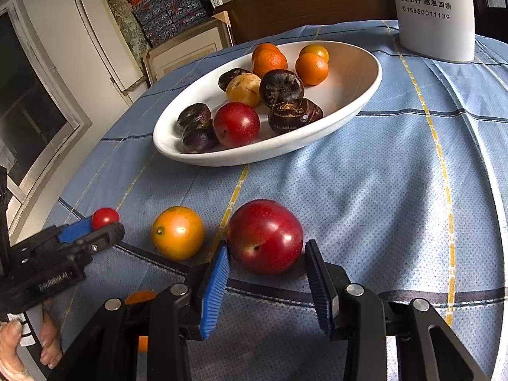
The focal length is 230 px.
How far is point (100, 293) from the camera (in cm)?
15.3
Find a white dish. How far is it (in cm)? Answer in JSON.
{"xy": [356, 100], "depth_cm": 14.3}
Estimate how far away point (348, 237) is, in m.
0.127
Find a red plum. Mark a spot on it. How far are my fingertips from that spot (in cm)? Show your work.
Where the fingertips would meet: pixel (270, 251), depth ≈ 12.9 cm
Red plum: pixel (265, 236), depth ≈ 10.8 cm
Ahead = object depth - fingertip depth = 10.8 - 12.9 = -2.1 cm
Right of the fingertips ≈ -0.3 cm
Down from the fingertips ≈ -1.4 cm
Total distance = √(ahead² + right² + down²) = √((-2.1)² + (-0.3)² + (-1.4)²) = 2.5 cm
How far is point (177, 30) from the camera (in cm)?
110.0
